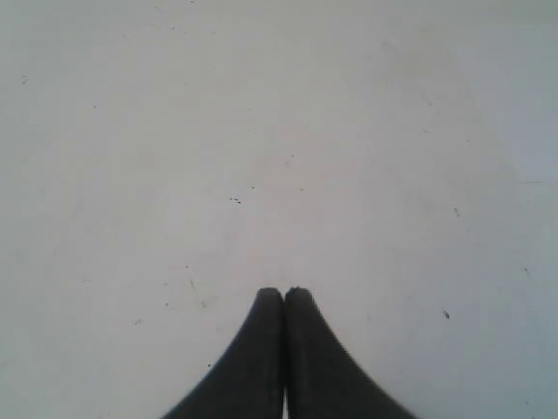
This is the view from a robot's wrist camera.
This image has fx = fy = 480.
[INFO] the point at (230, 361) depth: 84 millimeters
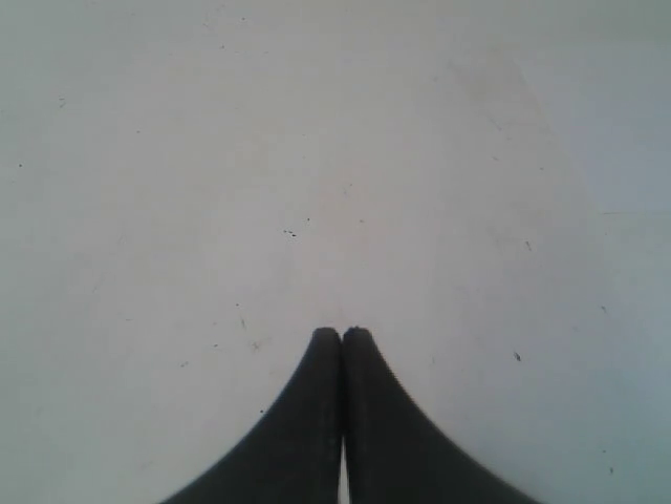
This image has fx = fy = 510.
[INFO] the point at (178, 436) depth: 215 millimeters
